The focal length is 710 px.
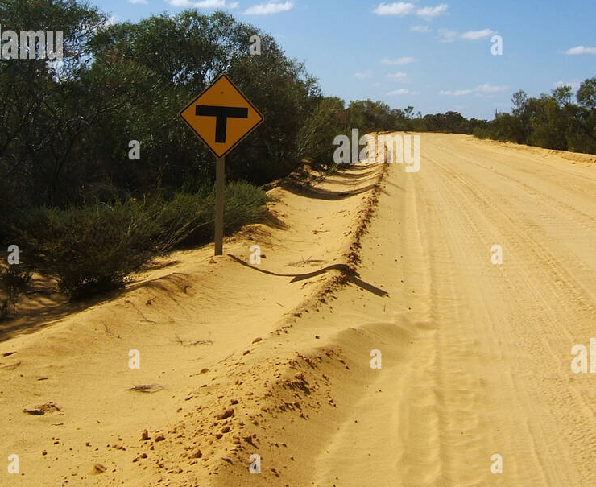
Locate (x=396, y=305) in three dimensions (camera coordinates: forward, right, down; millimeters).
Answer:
(8473, 1180, 735)

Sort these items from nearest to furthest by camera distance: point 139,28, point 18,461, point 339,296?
point 18,461, point 339,296, point 139,28

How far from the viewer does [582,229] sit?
13.0 meters

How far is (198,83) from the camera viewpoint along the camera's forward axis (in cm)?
2013

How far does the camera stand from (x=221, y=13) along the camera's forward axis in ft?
68.3

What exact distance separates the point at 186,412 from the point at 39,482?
1195 millimetres

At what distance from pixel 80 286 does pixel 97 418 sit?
13.9 ft

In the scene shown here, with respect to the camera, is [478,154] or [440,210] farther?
[478,154]

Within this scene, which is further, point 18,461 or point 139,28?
point 139,28

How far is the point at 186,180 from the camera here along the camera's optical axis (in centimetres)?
1573

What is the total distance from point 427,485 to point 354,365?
214 centimetres

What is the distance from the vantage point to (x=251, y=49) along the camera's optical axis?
70.2 feet

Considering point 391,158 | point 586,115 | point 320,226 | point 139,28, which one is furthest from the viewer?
point 586,115

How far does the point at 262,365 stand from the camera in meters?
5.97

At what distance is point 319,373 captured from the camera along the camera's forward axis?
596cm

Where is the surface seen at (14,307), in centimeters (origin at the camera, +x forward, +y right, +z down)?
(949, -353, 79)

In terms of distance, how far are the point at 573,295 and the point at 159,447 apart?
5.81 metres

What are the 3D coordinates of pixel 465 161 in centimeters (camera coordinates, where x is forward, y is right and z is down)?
(3153, 762, -372)

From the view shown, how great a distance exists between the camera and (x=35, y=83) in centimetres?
1455

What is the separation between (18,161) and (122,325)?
827 cm

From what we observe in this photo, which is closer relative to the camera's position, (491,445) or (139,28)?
(491,445)

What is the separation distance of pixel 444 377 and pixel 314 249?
250 inches

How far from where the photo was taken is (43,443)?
496 centimetres
